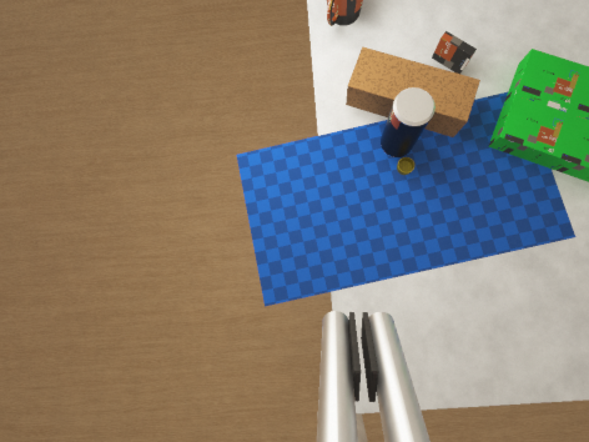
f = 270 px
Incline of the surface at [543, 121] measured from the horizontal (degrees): 0 deg
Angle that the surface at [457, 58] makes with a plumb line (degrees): 0 deg
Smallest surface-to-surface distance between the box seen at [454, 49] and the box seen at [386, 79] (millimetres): 50 mm
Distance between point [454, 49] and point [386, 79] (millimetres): 154 mm
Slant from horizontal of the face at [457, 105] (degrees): 0 deg
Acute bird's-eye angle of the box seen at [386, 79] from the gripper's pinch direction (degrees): 19 deg
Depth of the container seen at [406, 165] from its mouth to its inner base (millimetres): 11 mm
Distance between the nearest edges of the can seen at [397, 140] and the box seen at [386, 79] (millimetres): 13 mm
